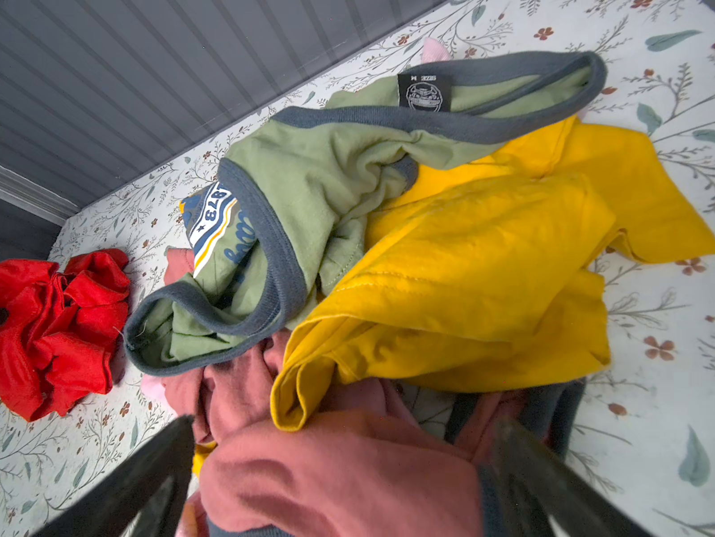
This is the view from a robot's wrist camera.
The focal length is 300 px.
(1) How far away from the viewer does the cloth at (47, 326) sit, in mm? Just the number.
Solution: 378
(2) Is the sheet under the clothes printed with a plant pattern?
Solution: Yes, the sheet has leaves and small flowers printed on it.
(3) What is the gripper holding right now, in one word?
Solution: Nothing
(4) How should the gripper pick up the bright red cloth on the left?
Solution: Pinch a raised fold of the red cloth and lift it straight up, since it lies apart from the main pile.
